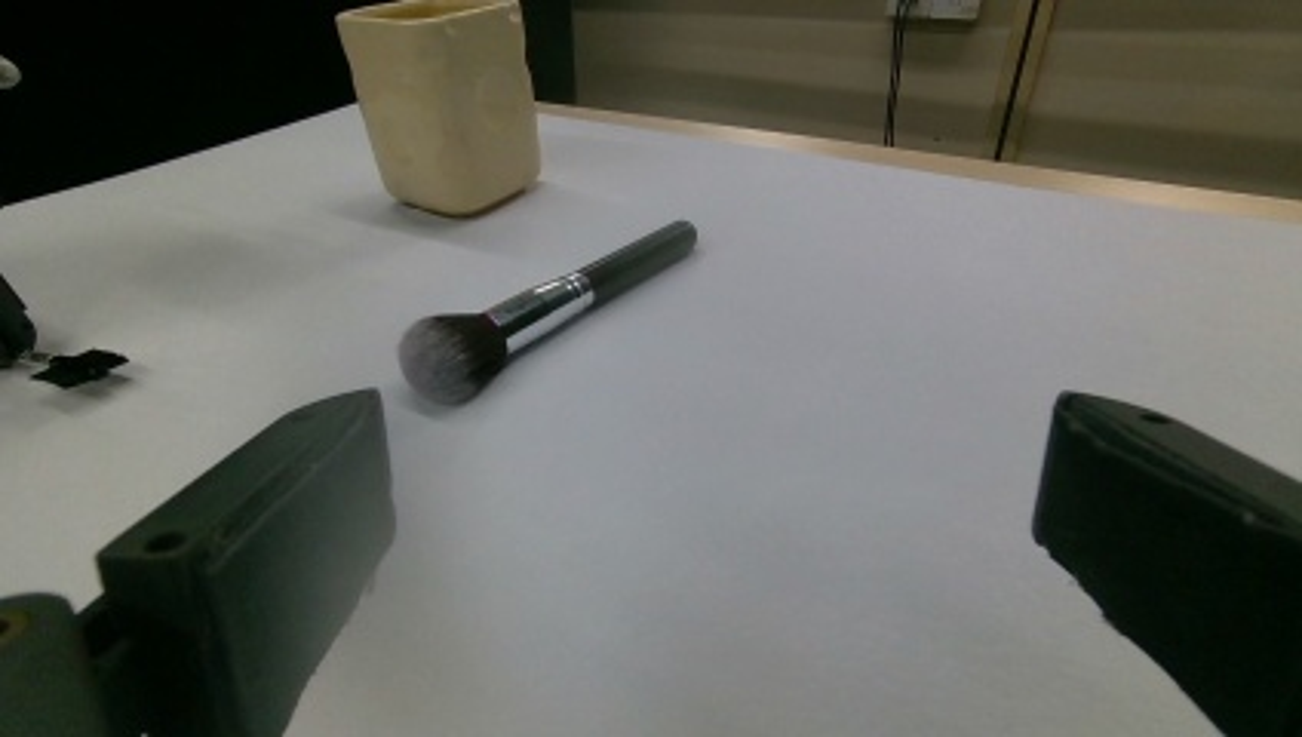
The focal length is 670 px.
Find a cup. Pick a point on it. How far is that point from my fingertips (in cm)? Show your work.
Where the fingertips would meet: pixel (702, 406), depth ≈ 11.2 cm
Cup: pixel (431, 50), depth ≈ 34.0 cm
Forward = object depth - fingertip depth = 34.0 - 11.2 = 22.8 cm
Right of the fingertips ≈ -12.1 cm
Down from the fingertips ≈ -16.9 cm
Total distance = sqrt(forward^2 + right^2 + down^2) = sqrt(22.8^2 + (-12.1)^2 + (-16.9)^2) = 30.9 cm
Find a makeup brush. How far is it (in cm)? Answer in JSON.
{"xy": [459, 348], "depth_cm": 24.7}
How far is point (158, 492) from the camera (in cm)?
22.3
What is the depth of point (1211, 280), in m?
0.29
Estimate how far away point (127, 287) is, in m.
0.35
